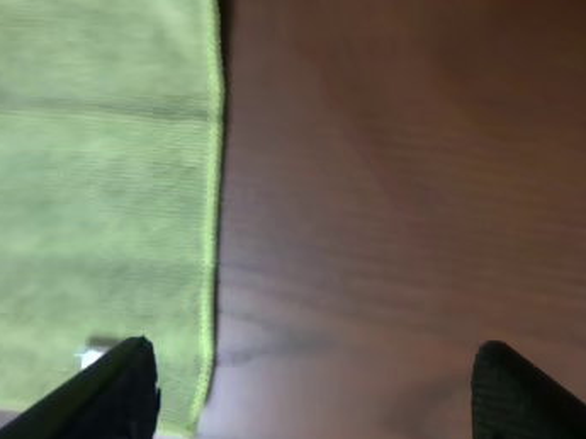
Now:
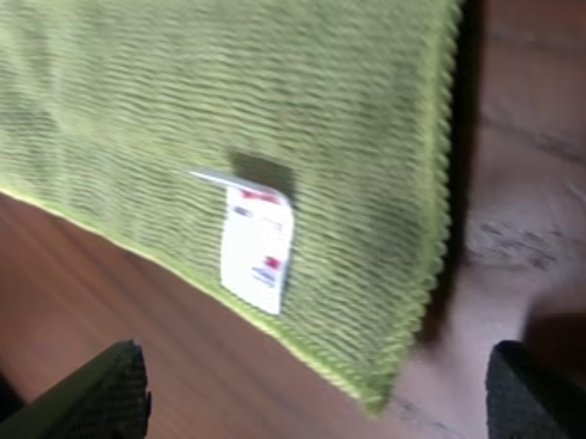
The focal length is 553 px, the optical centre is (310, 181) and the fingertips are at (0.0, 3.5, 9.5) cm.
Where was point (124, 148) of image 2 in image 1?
out of view
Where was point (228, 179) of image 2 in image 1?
[85, 353]
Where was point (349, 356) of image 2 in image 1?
[172, 413]
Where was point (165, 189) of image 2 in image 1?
[27, 365]
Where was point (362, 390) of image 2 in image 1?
[181, 431]
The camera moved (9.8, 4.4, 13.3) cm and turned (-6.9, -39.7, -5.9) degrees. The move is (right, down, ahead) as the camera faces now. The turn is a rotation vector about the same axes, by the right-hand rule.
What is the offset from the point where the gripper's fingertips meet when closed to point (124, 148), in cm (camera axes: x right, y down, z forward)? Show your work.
Match in image 1: out of view, so can't triangulate
Estimated depth ≈ 16.4 cm
Right of the camera = (x - centre x) · depth / focal length = (124 - 310) · 16.4 / 553 = -5.5 cm
Down from the camera = (y - centre y) · depth / focal length = (148 - 181) · 16.4 / 553 = -1.0 cm
From the fingertips = (right, down, depth) - fingertips = (-5.5, -1.0, 16.4) - (0.0, 3.5, 9.5) = (-5.5, -4.5, 6.9) cm
Between the fingers? no
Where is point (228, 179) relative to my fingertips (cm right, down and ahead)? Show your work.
Match in image 1: (85, 353)
Lens distortion: small
Without the rotation = (85, 353) rotated by (6.9, 39.7, 5.9) degrees = (473, 273)
Shift in x = 473 - 228 = 245 px
Pixels from centre = 473 - 310 = 163 px
Depth = (focal length · move right - pixels from centre · move ahead) / shift = (553 · 9.8 - 163 · 13.3) / 245 = (5419.4 - 2167.9) / 245 = 3251.5 / 245 = 13.3 cm
Right of the camera = (x - centre x) · depth / focal length = (228 - 310) · 13.3 / 553 = -2.0 cm
Down from the camera = (y - centre y) · depth / focal length = (179 - 181) · 13.3 / 553 = 0.0 cm
From the fingertips = (right, down, depth) - fingertips = (-2.0, 0.0, 13.3) - (0.0, 3.5, 9.5) = (-2.0, -3.5, 3.8) cm
Between the fingers? no
